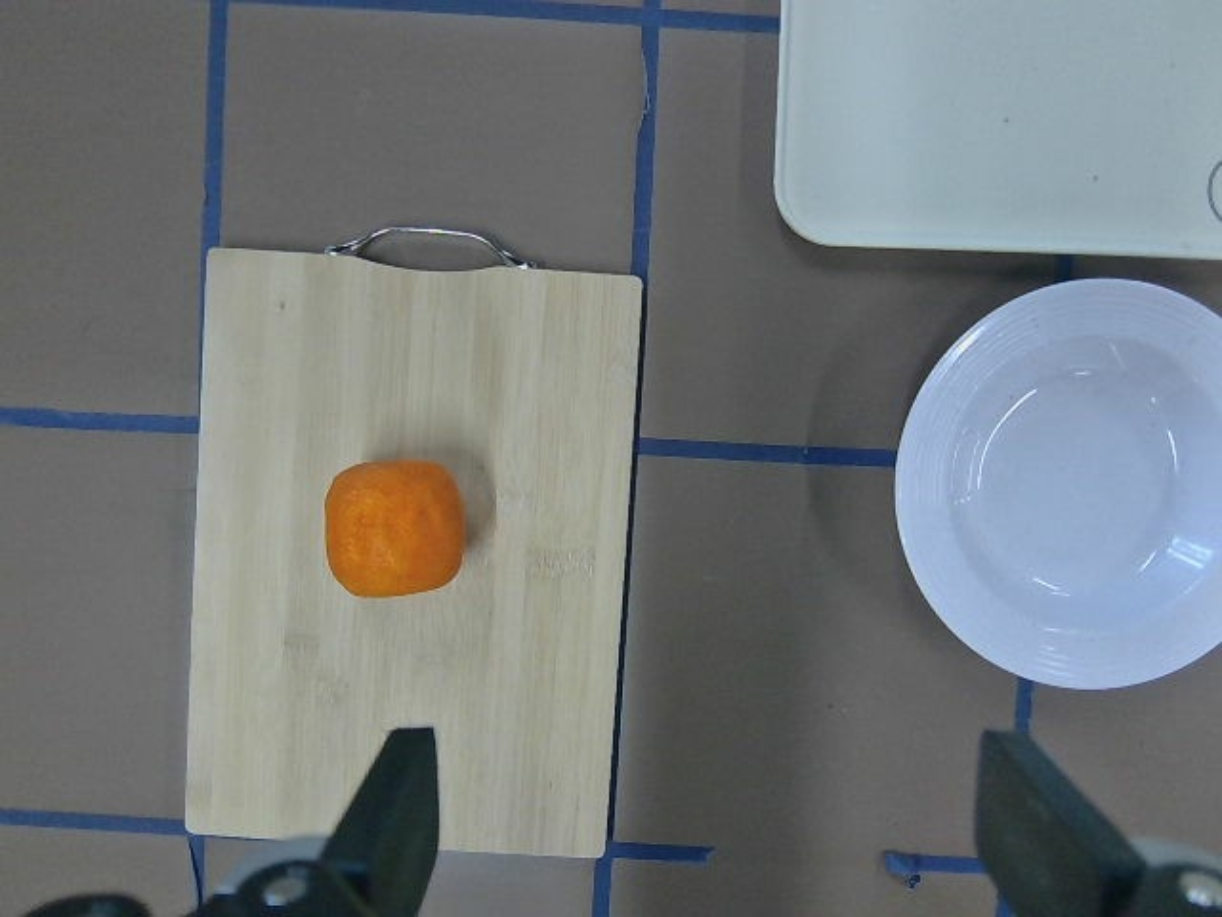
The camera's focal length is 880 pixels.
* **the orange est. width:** 2.7 inches.
